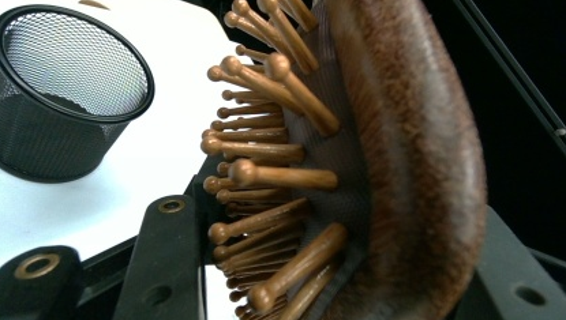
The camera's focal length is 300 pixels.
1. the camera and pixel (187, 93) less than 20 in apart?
yes
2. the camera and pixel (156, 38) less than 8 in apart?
no
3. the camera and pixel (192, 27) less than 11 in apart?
no
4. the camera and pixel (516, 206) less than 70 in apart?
yes
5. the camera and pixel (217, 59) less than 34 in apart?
yes
